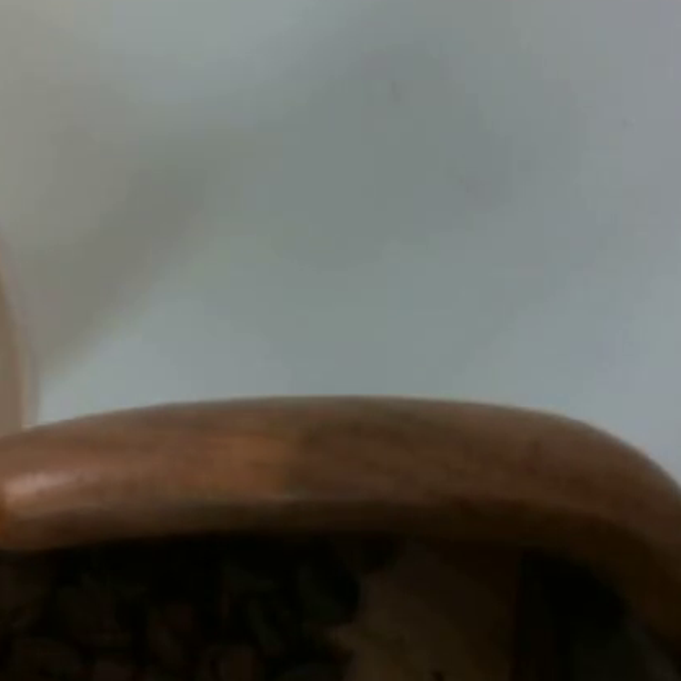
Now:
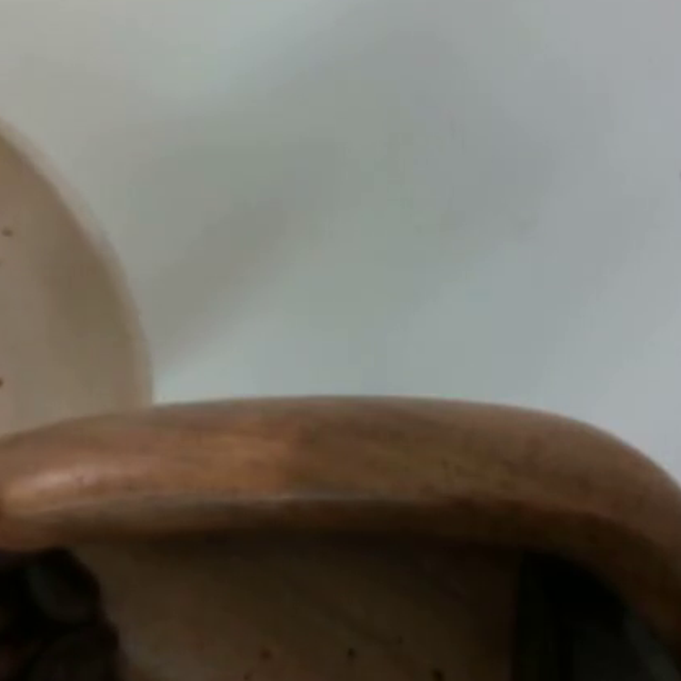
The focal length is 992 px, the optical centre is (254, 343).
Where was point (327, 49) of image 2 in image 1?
[268, 11]
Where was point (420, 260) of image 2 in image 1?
[369, 222]
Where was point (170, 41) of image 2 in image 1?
[108, 7]
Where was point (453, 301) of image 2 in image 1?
[404, 262]
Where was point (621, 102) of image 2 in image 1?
[570, 54]
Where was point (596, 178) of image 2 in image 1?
[547, 133]
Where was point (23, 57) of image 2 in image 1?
out of view
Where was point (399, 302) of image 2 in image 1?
[349, 266]
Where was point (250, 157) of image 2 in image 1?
[194, 123]
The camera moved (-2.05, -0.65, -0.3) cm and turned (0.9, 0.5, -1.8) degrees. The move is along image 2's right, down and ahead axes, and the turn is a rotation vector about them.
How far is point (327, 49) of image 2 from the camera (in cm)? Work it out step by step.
In image 1: (268, 11)
Lens distortion: small
Without the rotation = (268, 11) rotated by (-0.9, -0.5, 1.8) degrees = (269, 29)
Disparity in x = 269 − 327 = -58 px
Pixels from centre = 269 − 254 = 15 px
Depth = (focal length × move right − pixels from centre × move ahead) ÷ disparity = (992 × (-2.05) − 15 × (-0.3)) ÷ (-58) = (-2033.6 − (-4.5)) ÷ (-58) = -2029.1 ÷ (-58) = 35.0 cm
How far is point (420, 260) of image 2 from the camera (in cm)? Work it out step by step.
In image 1: (369, 222)
Lens distortion: small
Without the rotation = (369, 222) rotated by (-0.9, -0.5, 1.8) degrees = (364, 241)
Disparity in x = 364 − 420 = -56 px
Pixels from centre = 364 − 254 = 110 px
Depth = (focal length × move right − pixels from centre × move ahead) ÷ disparity = (992 × (-2.05) − 110 × (-0.3)) ÷ (-56) = (-2033.6 − (-33)) ÷ (-56) = -2000.6 ÷ (-56) = 35.7 cm
